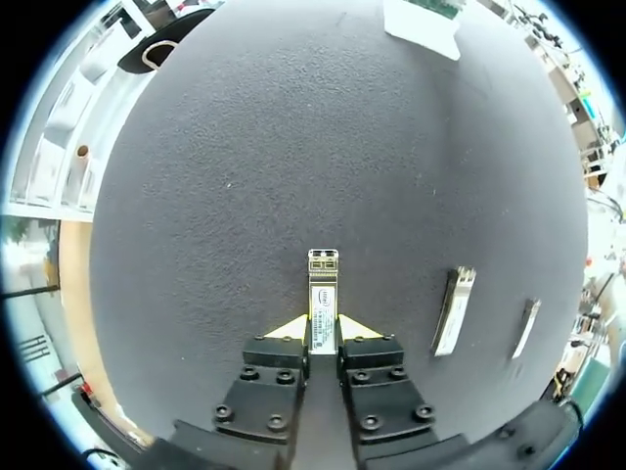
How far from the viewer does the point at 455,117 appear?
109mm

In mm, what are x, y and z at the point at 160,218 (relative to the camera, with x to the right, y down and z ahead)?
(-104, -13, 102)

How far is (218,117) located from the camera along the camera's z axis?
10.5 cm

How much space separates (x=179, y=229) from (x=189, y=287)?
0.035 meters

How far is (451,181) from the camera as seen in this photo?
4.23 inches

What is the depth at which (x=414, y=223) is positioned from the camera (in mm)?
106

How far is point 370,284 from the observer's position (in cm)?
10.4

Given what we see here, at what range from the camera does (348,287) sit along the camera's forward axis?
0.104 m

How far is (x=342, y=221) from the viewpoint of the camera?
10.5 centimetres

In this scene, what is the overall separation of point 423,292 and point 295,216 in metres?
0.082

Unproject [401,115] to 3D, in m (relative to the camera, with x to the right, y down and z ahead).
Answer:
(0.051, -0.080, 0.108)

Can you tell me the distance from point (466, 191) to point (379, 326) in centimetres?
10.1

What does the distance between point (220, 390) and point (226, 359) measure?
0.030 meters

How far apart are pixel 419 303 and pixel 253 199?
0.108 meters

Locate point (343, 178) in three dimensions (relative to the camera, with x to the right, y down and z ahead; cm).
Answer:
(1.1, -3.2, 10.6)

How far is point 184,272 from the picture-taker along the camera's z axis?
10.1 centimetres

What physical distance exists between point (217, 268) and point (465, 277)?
14.1 centimetres

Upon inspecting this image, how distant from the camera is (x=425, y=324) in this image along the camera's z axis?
4.09 inches
